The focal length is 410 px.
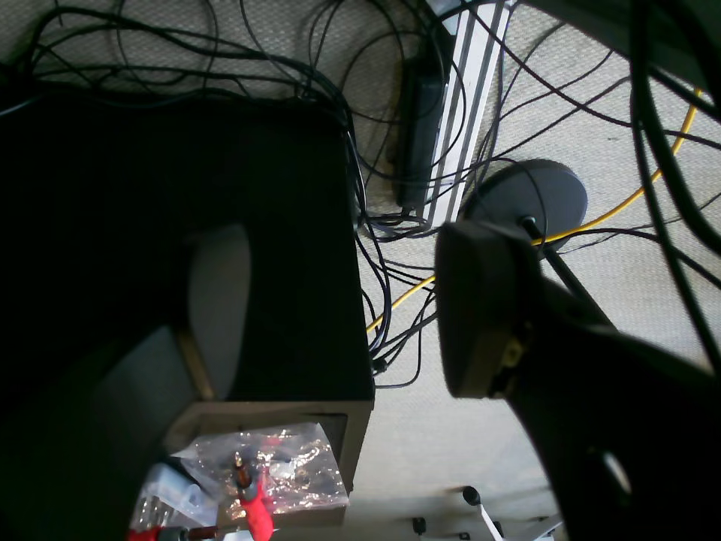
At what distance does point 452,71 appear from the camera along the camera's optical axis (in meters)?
0.56

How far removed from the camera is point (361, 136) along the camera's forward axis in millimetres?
631

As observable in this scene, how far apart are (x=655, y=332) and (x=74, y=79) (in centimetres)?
129.9

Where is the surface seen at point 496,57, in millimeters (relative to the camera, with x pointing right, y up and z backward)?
(185, 290, -560)

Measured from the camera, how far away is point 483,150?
2.157 ft

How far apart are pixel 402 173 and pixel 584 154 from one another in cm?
31.0

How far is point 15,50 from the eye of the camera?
1.778ft

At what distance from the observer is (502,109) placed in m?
0.62

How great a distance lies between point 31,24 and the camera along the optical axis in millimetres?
523

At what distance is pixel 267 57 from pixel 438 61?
9.20 inches

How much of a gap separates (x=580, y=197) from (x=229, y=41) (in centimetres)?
61.1

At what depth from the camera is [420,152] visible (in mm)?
623

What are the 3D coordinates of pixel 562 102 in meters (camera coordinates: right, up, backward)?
(0.310, 0.258, -0.632)

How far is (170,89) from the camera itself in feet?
1.89

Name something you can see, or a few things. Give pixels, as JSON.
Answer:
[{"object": "yellow cable", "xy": [616, 210]}, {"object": "black box", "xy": [113, 249]}]
